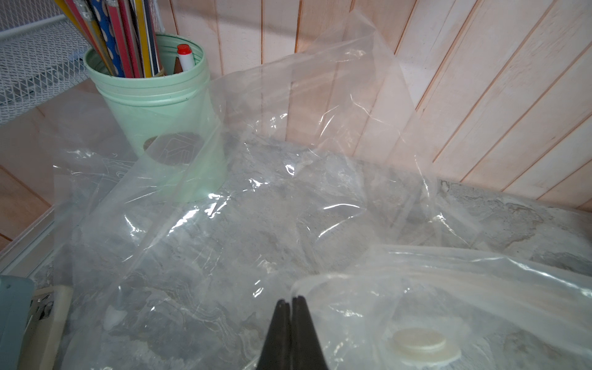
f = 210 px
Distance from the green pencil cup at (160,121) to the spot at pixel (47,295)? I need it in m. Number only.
0.188
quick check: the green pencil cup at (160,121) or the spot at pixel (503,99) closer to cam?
green pencil cup at (160,121)
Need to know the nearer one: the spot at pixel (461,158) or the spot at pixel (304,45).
spot at pixel (304,45)
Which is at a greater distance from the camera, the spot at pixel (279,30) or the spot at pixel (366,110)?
spot at pixel (366,110)
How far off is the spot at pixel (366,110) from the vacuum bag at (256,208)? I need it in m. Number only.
0.230
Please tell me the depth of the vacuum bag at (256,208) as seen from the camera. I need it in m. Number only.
0.287
